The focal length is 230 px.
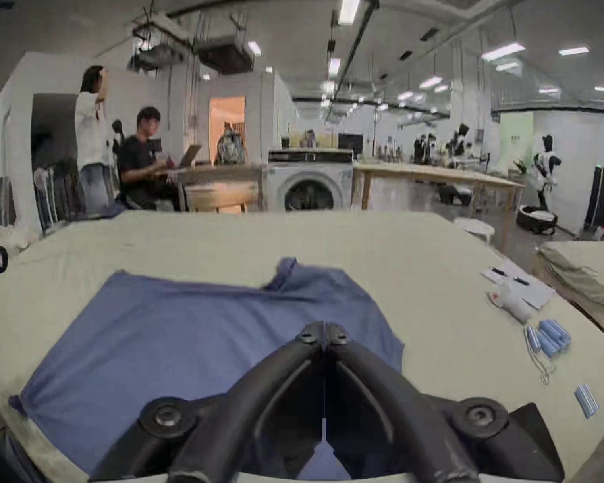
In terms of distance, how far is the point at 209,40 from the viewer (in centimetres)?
353.3

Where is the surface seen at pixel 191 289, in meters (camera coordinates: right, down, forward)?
(-0.252, 0.112, 0.474)

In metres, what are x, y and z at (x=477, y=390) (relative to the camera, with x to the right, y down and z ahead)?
(0.254, 0.234, 0.220)

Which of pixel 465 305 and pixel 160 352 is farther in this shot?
pixel 465 305

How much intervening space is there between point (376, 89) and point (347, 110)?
145.7 cm

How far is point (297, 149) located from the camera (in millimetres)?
1428

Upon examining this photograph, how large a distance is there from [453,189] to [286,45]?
284.80 inches

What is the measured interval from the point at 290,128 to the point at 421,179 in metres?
7.236

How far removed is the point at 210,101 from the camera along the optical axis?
550.6 cm

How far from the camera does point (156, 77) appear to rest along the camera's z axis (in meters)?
4.286

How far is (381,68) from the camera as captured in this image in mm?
6336

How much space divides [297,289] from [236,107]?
691.3 cm

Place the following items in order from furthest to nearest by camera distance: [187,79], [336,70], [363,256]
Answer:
1. [336,70]
2. [187,79]
3. [363,256]

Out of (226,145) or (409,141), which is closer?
(226,145)

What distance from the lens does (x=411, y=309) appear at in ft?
1.372

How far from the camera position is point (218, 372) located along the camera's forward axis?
0.302m

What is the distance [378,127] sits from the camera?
707.1cm

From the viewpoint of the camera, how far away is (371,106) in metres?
6.838

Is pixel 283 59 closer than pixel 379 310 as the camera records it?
No

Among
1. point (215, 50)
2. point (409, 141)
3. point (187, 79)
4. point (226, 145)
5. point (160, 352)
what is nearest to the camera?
point (160, 352)

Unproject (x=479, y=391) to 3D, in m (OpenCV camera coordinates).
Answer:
(0.256, 0.235, 0.219)

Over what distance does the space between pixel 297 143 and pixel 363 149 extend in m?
2.400

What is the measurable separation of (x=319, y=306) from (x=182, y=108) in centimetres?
660.8
